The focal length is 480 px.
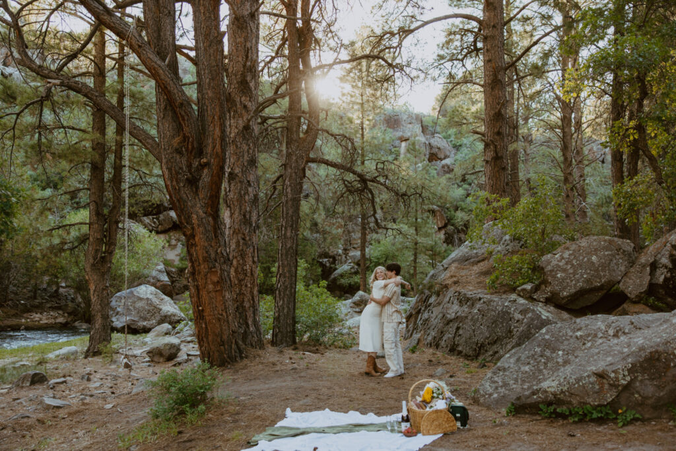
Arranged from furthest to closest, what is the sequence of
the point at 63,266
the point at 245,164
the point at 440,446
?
the point at 63,266
the point at 245,164
the point at 440,446

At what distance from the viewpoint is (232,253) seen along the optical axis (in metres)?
8.47

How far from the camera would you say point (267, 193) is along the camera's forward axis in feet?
37.6

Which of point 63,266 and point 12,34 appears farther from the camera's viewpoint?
point 63,266

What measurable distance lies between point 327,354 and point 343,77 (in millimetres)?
6903

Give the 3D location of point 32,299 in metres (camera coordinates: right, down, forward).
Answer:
(-15.68, 3.79, 24.59)

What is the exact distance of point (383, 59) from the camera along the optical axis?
32.5 ft

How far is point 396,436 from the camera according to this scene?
420 cm

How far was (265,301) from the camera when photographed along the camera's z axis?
11.1 metres

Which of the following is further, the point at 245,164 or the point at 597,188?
the point at 597,188

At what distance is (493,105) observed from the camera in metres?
11.0

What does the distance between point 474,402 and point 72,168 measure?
1017 centimetres

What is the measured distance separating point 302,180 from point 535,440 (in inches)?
275

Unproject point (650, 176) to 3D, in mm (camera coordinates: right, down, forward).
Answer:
(5017, -784, 7703)

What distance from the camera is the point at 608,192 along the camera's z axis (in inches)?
848

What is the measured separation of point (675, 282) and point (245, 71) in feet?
24.1

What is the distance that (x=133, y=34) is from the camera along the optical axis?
240 inches

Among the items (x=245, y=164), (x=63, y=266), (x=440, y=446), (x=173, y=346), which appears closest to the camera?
(x=440, y=446)

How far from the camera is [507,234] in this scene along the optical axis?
28.7ft

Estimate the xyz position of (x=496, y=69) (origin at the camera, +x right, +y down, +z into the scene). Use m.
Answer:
(3.62, -3.58, 10.98)

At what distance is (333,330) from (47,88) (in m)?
7.12

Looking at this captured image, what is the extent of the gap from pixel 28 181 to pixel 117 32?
10025 mm

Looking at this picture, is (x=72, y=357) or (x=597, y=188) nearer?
(x=72, y=357)
